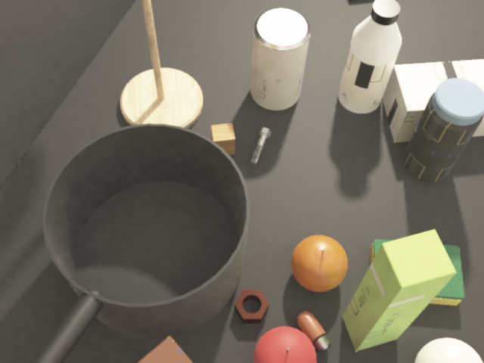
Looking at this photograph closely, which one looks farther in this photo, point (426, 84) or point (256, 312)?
point (426, 84)

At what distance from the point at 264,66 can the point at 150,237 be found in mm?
243

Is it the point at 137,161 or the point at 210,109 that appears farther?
the point at 210,109

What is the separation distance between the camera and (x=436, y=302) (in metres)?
0.649

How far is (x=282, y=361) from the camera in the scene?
1.855 feet

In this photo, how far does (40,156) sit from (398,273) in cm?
47.5

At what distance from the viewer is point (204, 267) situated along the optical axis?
66.7 centimetres

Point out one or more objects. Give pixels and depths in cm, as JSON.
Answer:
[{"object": "bottle", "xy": [370, 58], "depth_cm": 69.4}, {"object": "bolt", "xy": [263, 136], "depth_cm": 75.0}]

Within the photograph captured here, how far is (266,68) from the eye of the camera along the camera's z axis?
2.340ft

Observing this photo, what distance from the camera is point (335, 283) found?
62.9cm

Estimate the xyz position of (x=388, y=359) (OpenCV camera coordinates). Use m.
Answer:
(0.153, 0.187, 0.624)

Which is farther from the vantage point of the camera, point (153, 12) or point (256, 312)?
point (153, 12)

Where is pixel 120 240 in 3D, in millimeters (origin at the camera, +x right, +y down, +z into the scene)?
(-139, 67, 682)

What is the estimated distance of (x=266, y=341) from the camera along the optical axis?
582 mm

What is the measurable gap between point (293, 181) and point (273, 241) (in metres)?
0.084

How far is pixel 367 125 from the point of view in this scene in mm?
775

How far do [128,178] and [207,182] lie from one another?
94mm

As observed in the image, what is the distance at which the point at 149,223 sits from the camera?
0.693 metres
